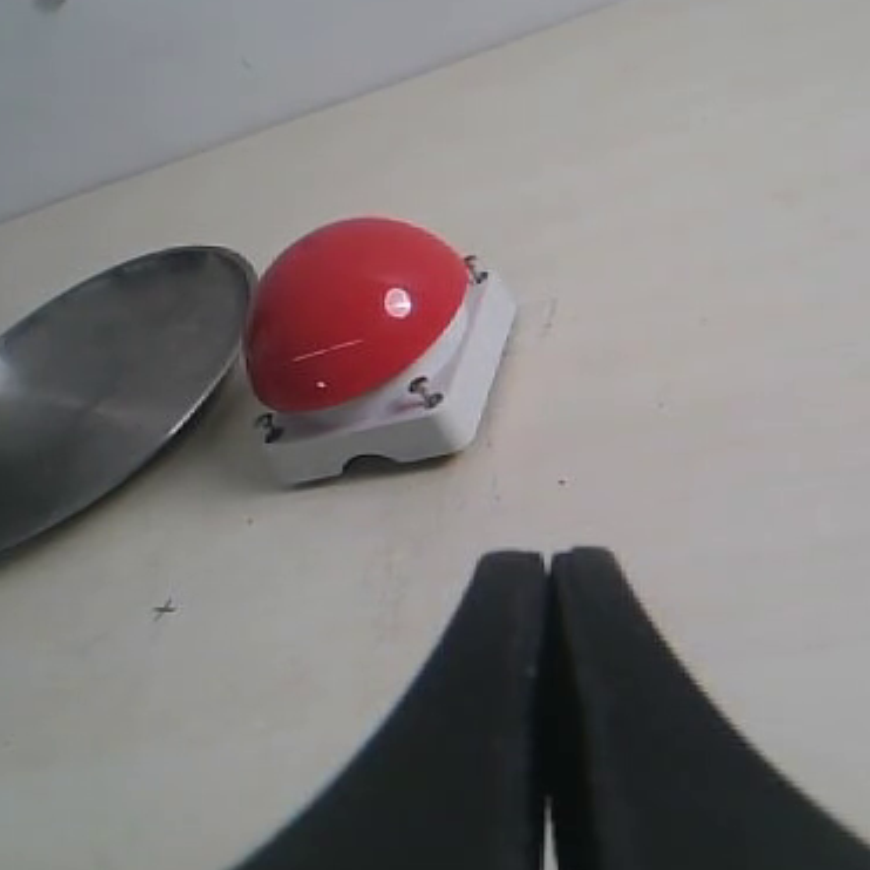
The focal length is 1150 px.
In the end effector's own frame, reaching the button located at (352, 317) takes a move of 2.5 inches to the left, 2.7 inches down and 11.1 inches forward.
